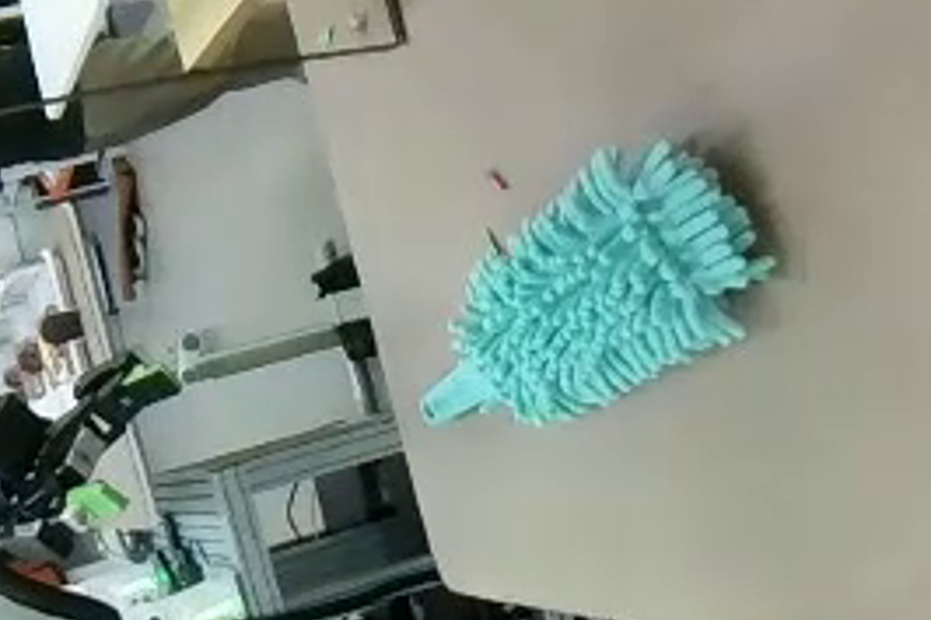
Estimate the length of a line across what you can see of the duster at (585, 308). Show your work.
Real size ≈ 10.9 cm
Edges: (539, 216), (628, 394)
Apparent size = sqrt((628 - 539)^2 + (394 - 216)^2) = 199 px
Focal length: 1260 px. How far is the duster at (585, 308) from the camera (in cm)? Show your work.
Depth = focal length * real size / apparent size = 1260 * 10.9 / 199 = 69.0 cm
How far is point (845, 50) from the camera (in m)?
0.496
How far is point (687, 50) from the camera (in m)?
0.588
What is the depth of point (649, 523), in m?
0.747
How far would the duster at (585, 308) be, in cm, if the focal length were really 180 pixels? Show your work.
Depth = focal length * real size / apparent size = 180 * 10.9 / 199 = 9.9 cm
